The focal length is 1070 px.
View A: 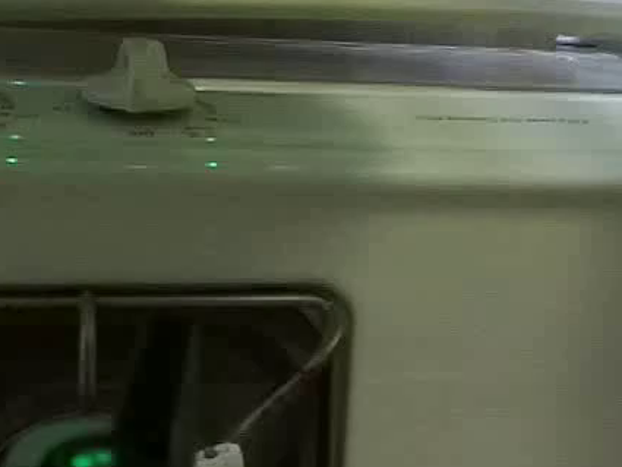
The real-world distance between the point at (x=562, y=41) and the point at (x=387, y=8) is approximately 11.0 centimeters.
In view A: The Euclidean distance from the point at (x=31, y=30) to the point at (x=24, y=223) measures 15.1 centimeters.
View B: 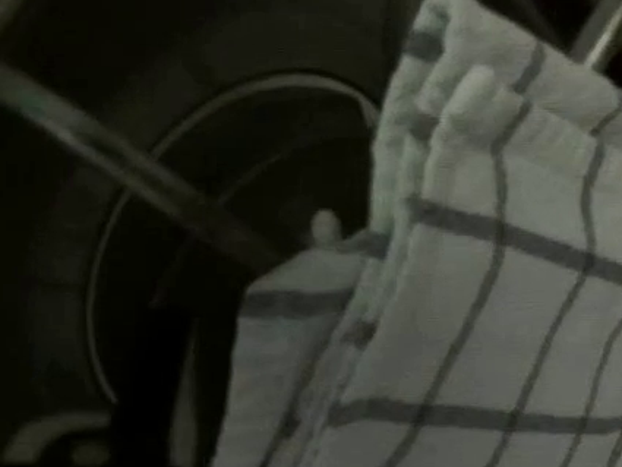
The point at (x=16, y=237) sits 20.8 centimeters from the camera.
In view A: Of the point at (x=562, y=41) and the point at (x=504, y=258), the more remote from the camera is the point at (x=562, y=41).
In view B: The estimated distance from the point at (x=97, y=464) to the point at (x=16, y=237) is 10.4 centimeters.
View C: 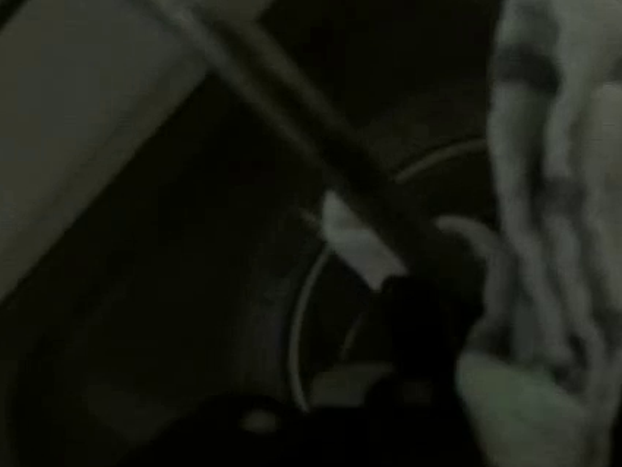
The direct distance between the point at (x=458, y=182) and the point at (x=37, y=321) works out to 10.0 centimeters.
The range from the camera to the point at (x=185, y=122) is 21.1 centimeters.
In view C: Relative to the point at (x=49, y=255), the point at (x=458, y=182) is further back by 3.8 centimeters.
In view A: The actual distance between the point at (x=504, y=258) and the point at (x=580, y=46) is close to 20.0 centimeters.
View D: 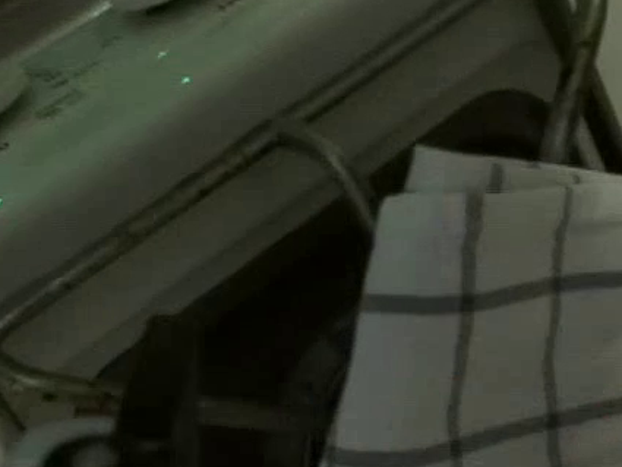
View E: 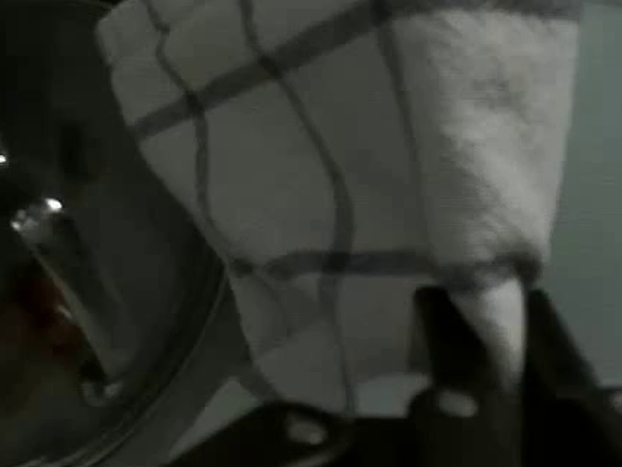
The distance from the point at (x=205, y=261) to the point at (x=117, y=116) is 7.0 centimeters.
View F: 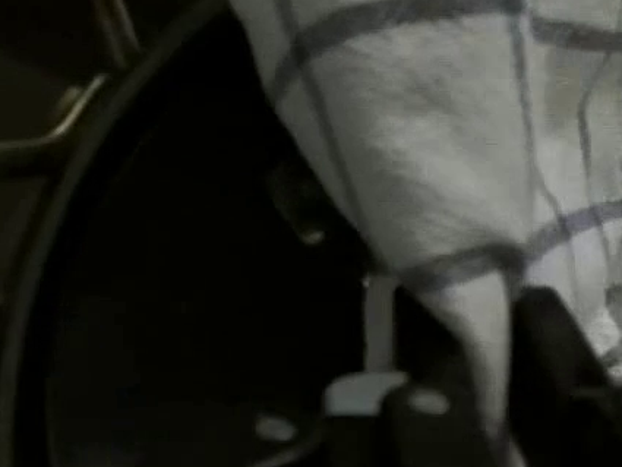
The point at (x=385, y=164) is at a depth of 15.6 centimeters.
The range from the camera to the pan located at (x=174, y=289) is 23.6 centimeters.
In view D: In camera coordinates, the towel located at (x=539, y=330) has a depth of 29.0 centimeters.
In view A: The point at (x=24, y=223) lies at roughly 41.2 centimeters from the camera.
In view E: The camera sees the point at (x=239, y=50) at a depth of 18.0 centimeters.
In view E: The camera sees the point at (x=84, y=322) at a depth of 31.4 centimeters.
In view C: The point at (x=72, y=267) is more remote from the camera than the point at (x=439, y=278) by 6.4 centimeters.
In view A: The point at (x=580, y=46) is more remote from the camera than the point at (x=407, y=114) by 10.1 centimeters.
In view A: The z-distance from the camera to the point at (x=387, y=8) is 56.5 centimeters.
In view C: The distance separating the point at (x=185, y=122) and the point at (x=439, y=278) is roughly 7.9 centimeters.
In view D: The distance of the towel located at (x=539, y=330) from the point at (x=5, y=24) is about 23.5 centimeters.
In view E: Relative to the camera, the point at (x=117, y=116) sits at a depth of 34.3 centimeters.
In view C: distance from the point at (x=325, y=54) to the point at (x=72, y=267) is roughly 6.8 centimeters
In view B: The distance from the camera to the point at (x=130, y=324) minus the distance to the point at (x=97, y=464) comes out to 11.9 centimeters.
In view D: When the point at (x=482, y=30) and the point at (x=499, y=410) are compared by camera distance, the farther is the point at (x=482, y=30).
